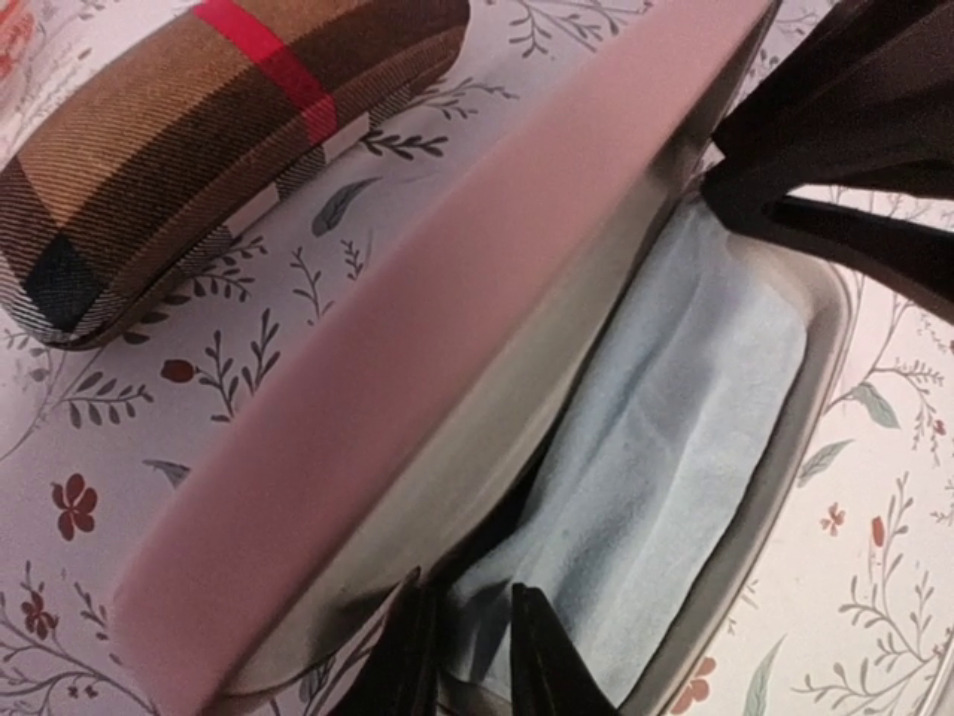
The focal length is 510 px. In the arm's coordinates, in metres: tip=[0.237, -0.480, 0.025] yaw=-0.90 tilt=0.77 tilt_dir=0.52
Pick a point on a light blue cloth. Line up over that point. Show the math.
Light blue cloth: pixel (686, 448)
Spot straight below the gripper: (467, 599)
Offset right in the image: about 0.055 m
Offset up in the image: about 0.033 m
Image right, in the arm's axes = (cos(yaw), sin(yaw)) = (cos(-0.90), sin(-0.90)) = (0.622, -0.783)
Image up, in the arm's axes = (-sin(yaw), cos(yaw)) = (0.783, 0.622)
Move = offset right * image right + offset up * image up = 0.055 * (0.622, -0.783) + 0.033 * (0.783, 0.622) = (0.060, -0.023) m
Target = tip + move = (0.237, -0.480) + (0.060, -0.023) = (0.297, -0.503) m
Distance to move = sqrt(0.060^2 + (-0.023)^2) = 0.064 m
Lined up before the move (within 0.02 m)? 0.064 >= 0.02, so no
